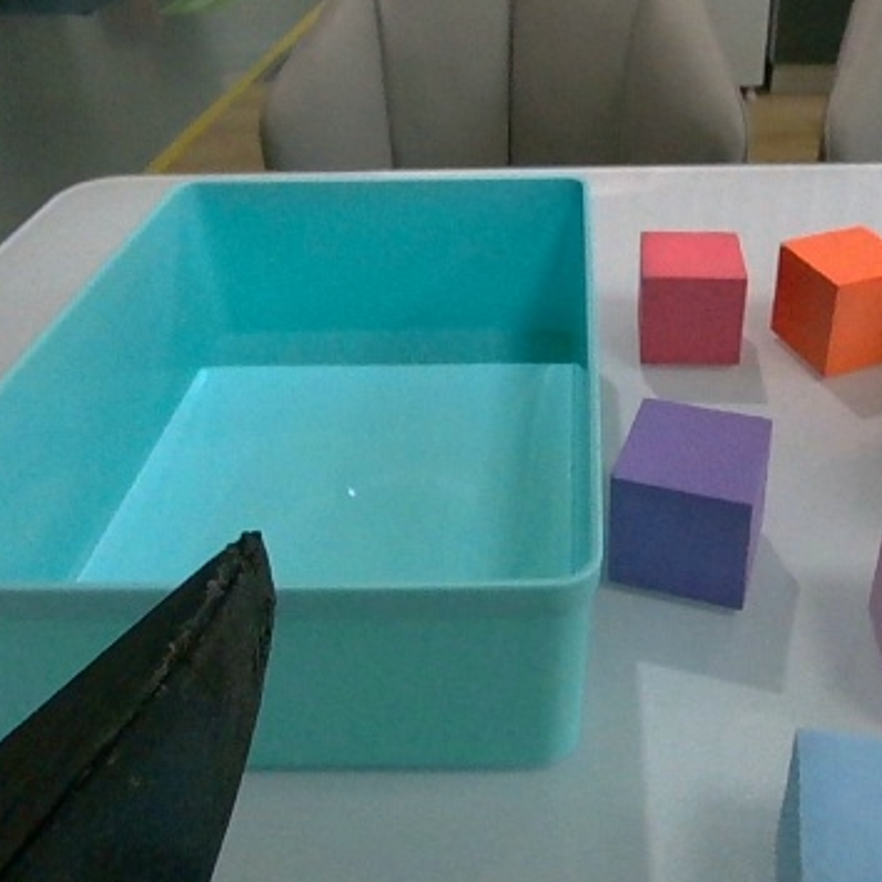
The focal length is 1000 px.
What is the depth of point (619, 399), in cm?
55.2
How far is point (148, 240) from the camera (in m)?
0.517
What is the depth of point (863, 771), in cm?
28.5
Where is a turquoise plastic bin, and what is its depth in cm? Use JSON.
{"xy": [342, 369], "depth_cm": 57.8}
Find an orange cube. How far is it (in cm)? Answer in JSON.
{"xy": [845, 302], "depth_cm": 54.4}
